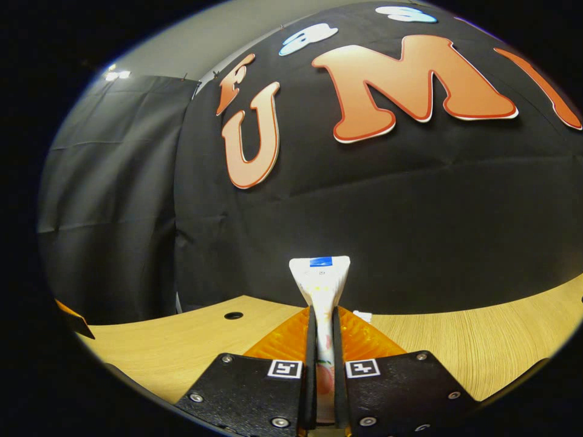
<question>Camera-to-spot at pixel (388, 142) range (centimeters)?</question>
<answer>It's about 27.4 cm away.</answer>
<question>So is the spot at pixel (346, 169) further from the camera than 10 cm, would you say?</question>
<answer>Yes</answer>
<question>Going by depth from the camera, is the spot at pixel (475, 181) the nearer one relative to the spot at pixel (274, 128)?</question>
<answer>Yes</answer>
<question>Looking at this photo, what's the depth of the spot at pixel (268, 347) (centimeters)?</question>
<answer>7.9 cm or so.</answer>
<question>Give me the range from the camera to the spot at pixel (456, 177). Use centimeters.</question>
<answer>Around 21.0 cm.</answer>
<question>How far apart are the spot at pixel (388, 142) and the spot at pixel (268, 347) in real space, point to point (centimeters)?</question>
<answer>Just about 34.1 cm.</answer>
